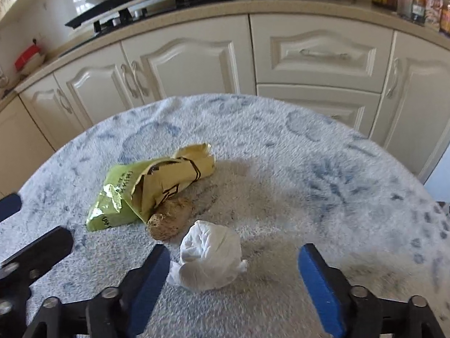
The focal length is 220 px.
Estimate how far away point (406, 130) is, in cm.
59.3
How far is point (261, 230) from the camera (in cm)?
14.3
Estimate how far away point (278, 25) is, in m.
0.45
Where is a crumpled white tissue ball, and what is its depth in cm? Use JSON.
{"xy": [210, 260], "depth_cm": 10.9}
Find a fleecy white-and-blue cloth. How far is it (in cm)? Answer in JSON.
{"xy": [274, 175], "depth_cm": 16.9}
